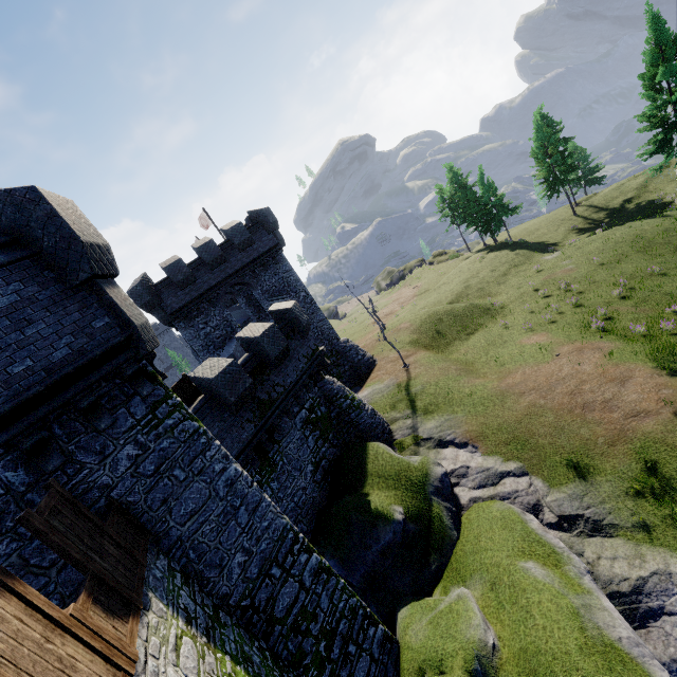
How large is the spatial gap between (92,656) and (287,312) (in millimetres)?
15012

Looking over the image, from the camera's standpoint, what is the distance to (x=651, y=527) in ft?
35.8

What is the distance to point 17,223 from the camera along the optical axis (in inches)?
246

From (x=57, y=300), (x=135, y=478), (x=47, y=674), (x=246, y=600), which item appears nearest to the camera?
(x=47, y=674)

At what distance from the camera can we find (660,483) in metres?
11.5

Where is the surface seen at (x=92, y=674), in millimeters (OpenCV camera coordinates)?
(-2693, 3678, 3707)

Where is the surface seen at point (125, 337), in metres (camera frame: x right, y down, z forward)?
(-4.48, -0.01, 7.12)

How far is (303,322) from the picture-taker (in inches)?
722

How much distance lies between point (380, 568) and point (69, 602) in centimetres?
1147

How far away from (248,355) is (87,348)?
30.7 feet

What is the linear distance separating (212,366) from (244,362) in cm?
168

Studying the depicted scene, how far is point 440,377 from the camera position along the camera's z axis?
22.7 meters

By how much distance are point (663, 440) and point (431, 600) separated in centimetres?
1011

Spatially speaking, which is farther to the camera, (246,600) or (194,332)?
(194,332)

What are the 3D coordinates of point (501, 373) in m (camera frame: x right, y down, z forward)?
(10.06, 2.18, 20.84)

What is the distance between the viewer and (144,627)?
16.2 ft

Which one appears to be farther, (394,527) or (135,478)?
(394,527)

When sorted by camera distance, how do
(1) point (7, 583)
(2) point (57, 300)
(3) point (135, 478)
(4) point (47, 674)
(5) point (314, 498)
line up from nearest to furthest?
(4) point (47, 674), (1) point (7, 583), (2) point (57, 300), (3) point (135, 478), (5) point (314, 498)

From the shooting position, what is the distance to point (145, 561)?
6055mm

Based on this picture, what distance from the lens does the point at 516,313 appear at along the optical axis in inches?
1081

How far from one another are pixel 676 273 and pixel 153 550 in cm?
3163

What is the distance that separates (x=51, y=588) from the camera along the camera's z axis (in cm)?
566

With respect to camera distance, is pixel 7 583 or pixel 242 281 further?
pixel 242 281
